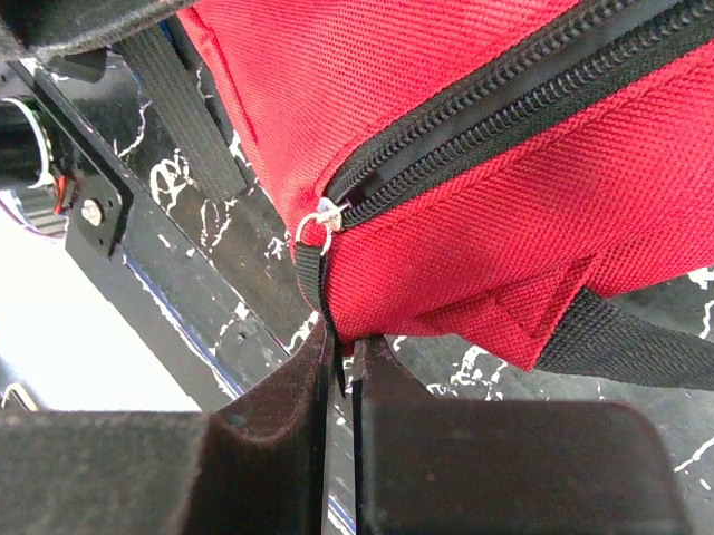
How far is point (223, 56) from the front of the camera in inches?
6.50

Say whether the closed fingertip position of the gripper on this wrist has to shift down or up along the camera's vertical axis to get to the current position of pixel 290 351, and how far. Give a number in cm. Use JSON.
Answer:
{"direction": "down", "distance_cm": 3.2}

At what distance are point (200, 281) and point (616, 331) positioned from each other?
270mm

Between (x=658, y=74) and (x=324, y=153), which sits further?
(x=324, y=153)

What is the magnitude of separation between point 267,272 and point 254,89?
0.490ft

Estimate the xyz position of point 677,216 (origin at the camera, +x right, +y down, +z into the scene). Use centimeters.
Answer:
(6.5, -1.0, 9.6)

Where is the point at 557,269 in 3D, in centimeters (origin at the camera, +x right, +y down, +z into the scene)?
(4.6, 0.0, 10.9)

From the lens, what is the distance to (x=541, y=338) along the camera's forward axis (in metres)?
0.114

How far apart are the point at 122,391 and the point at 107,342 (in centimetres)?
5.0

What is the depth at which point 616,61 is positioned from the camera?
0.084 meters

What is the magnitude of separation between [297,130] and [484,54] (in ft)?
0.186

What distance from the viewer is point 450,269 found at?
0.114 m

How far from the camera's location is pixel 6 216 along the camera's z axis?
0.467 metres

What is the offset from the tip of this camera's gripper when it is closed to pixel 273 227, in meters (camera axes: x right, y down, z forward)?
(-0.043, -0.041, 0.121)

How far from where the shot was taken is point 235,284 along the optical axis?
0.305 meters

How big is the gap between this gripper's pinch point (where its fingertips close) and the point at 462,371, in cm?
10.2

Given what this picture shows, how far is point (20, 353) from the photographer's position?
0.567 meters

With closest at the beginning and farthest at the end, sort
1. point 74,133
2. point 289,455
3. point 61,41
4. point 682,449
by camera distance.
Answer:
1. point 289,455
2. point 61,41
3. point 682,449
4. point 74,133

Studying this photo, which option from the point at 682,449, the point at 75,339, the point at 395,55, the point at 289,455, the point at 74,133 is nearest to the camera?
the point at 289,455

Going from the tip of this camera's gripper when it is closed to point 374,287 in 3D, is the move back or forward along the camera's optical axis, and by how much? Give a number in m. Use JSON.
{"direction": "back", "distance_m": 0.029}

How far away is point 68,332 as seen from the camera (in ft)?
1.545

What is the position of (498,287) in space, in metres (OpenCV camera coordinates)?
(0.034, 0.005, 0.115)

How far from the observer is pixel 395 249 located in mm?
115

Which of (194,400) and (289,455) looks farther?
(194,400)

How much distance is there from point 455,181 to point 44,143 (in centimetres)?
35.6

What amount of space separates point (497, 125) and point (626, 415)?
7.3 cm

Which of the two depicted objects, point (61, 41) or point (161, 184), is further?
point (161, 184)
